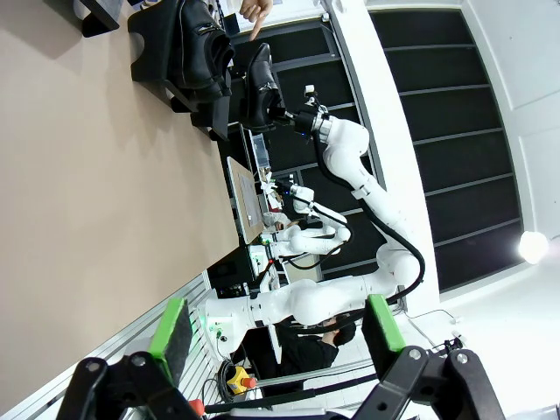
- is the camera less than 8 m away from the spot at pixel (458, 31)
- yes
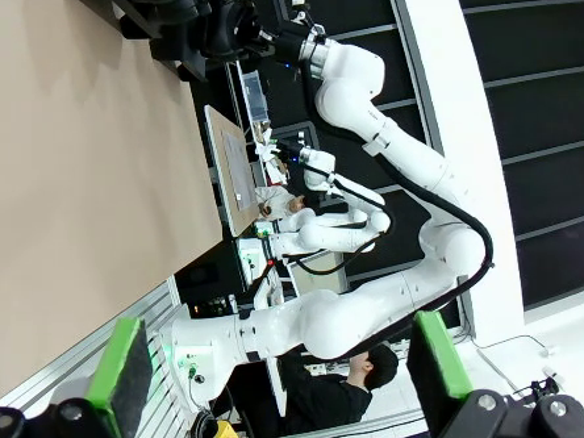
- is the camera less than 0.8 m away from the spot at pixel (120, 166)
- yes
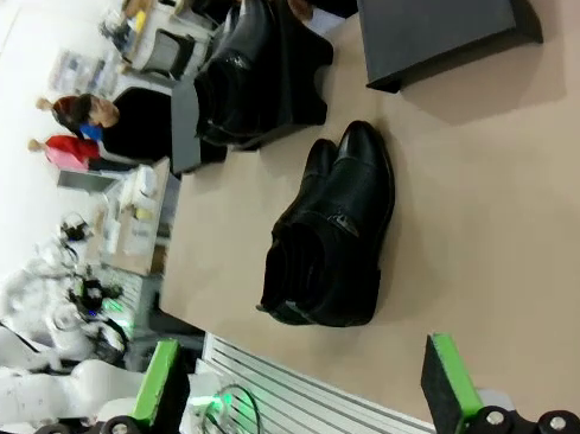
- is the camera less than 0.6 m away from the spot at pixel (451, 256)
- yes
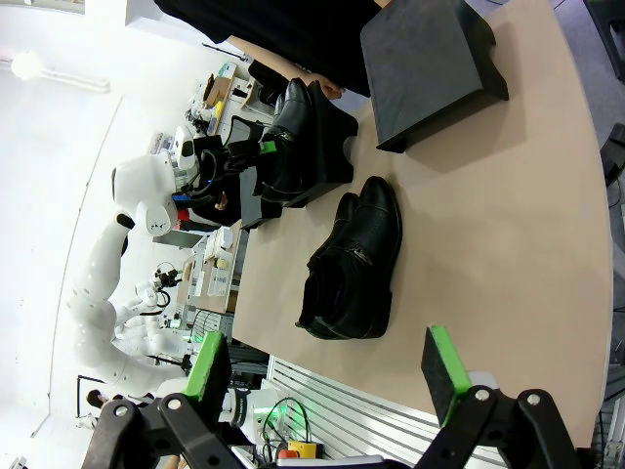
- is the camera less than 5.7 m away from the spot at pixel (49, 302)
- yes
